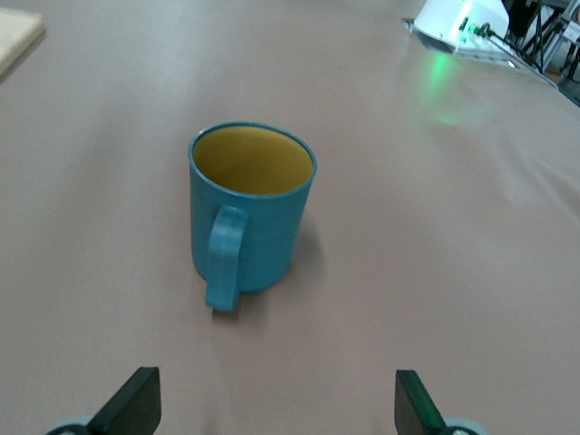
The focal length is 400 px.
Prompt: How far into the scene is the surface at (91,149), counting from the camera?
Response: roughly 377 mm

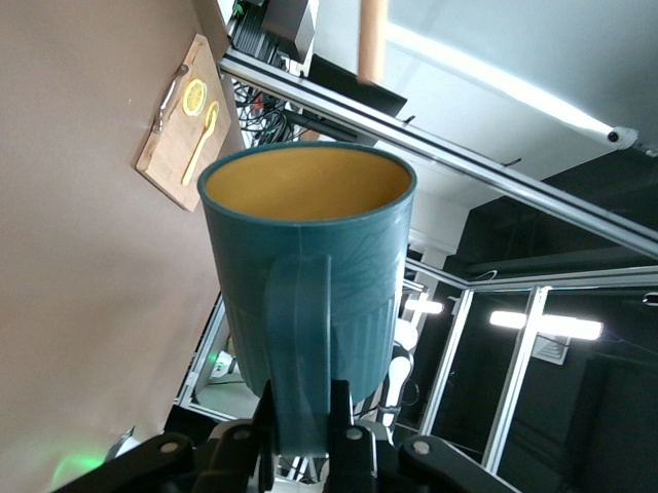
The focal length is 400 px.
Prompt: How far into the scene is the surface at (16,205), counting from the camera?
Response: roughly 380 mm

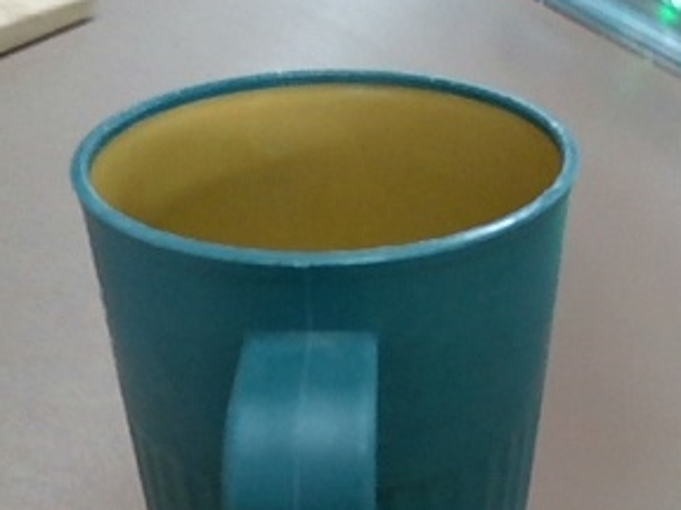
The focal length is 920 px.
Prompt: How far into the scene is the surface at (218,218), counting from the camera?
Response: roughly 164 mm

